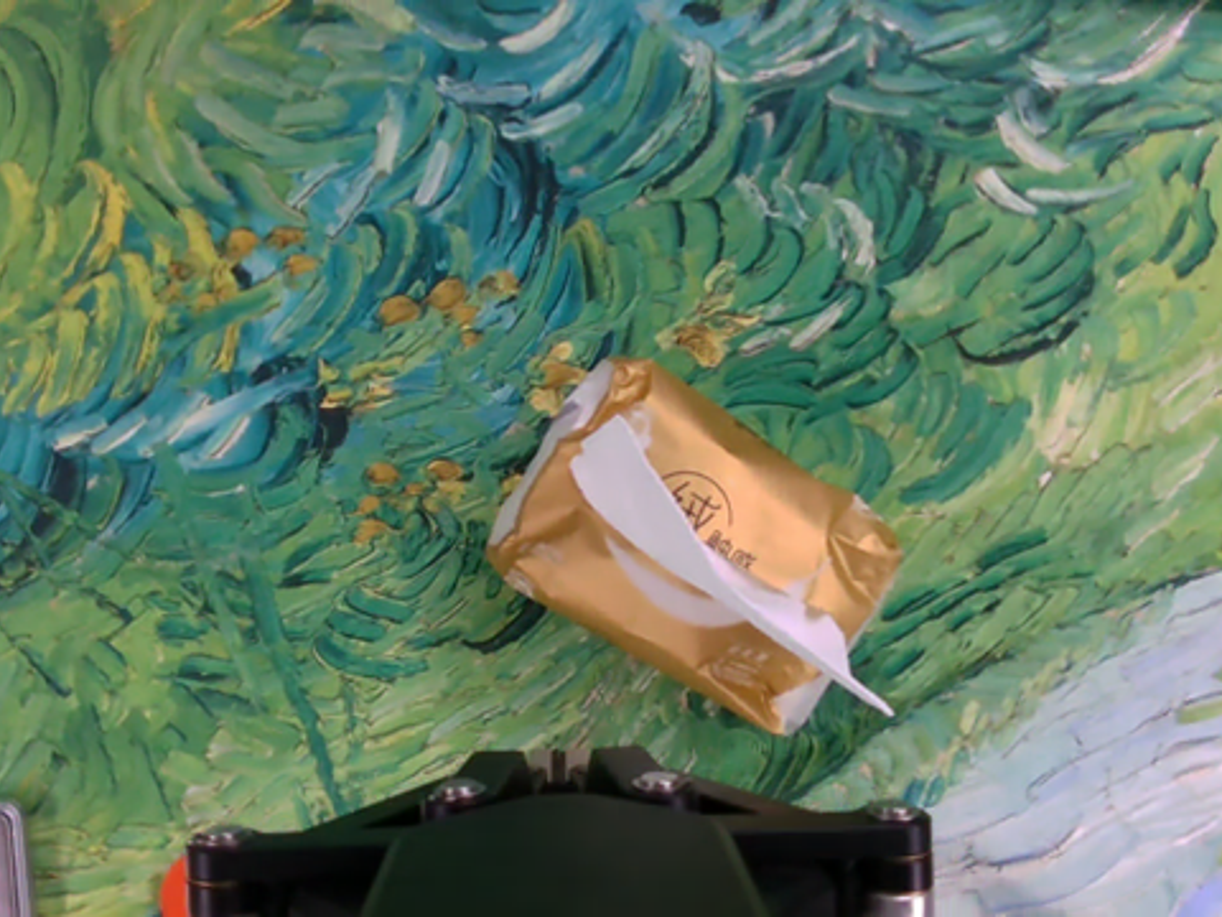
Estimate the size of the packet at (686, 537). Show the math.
Real size ≈ 13.2 cm
Edge pixels: (539, 449), (854, 638)
Size in pixels = √((854 - 539)² + (638 - 449)²) = 367 px
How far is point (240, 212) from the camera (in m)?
0.452
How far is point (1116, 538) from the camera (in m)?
0.471
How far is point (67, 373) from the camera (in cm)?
45.1
